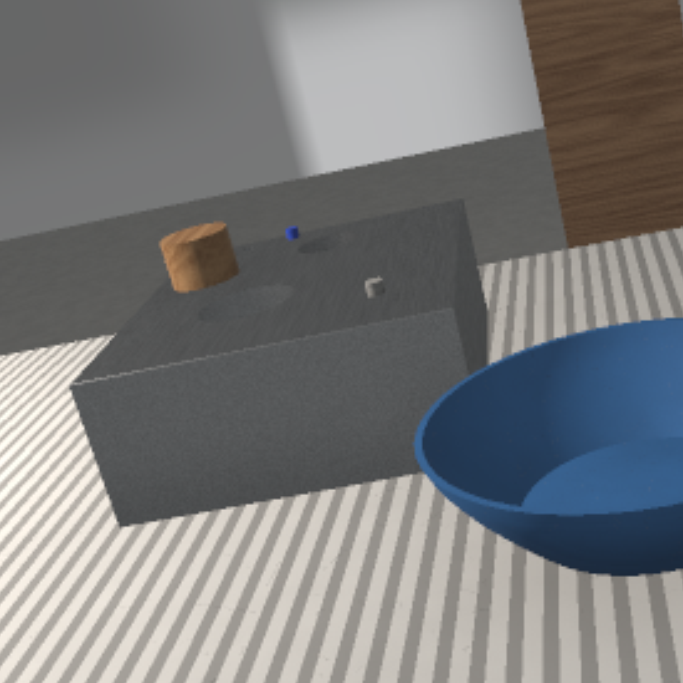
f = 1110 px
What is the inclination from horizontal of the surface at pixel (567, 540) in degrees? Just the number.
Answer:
56
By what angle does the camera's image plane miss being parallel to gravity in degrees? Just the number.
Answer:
18
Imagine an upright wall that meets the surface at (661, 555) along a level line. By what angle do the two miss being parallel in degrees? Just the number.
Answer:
41
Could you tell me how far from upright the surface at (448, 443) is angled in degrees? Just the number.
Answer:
31
